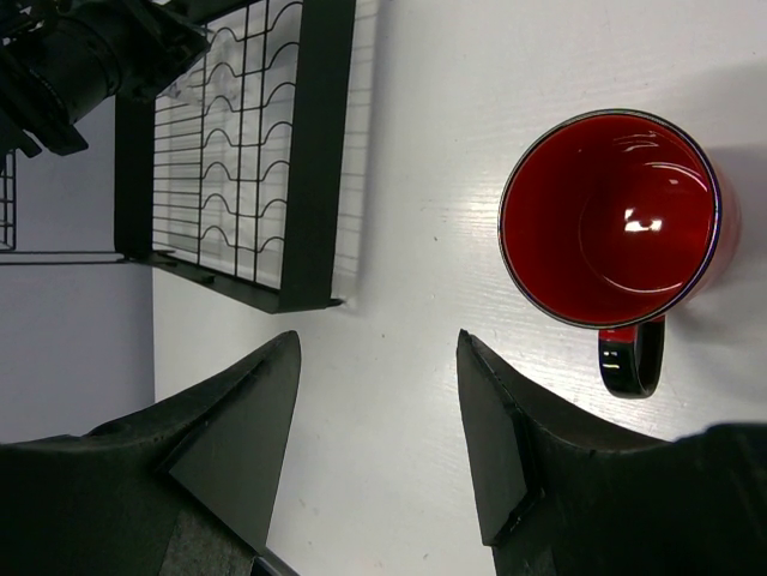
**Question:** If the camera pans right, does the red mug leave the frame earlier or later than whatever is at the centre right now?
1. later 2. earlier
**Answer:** 1.

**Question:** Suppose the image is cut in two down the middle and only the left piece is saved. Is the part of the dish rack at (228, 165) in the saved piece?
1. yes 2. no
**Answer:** 1.

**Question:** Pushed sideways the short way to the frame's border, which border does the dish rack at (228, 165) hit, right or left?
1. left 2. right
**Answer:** 1.

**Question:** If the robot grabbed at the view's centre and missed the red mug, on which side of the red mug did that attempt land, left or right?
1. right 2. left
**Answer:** 2.

